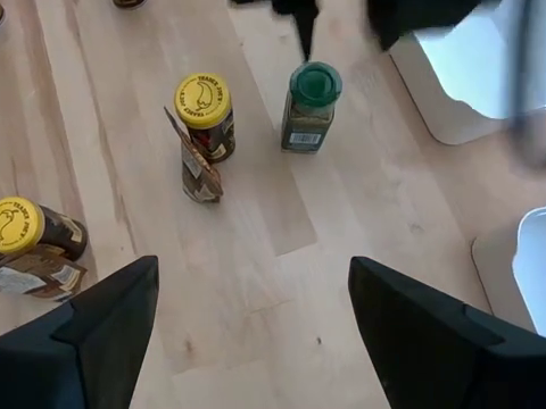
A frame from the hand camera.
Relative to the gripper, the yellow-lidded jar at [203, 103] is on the left.
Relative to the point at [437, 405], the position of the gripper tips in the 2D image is higher.
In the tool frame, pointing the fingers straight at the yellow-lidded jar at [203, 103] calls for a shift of 25 millimeters to the left and 27 millimeters up.
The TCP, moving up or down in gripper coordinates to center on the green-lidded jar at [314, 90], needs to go 39 millimeters up.
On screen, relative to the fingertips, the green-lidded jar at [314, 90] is higher.
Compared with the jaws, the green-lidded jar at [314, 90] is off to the right.
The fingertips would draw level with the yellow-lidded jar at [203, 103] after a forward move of 229 millimeters.
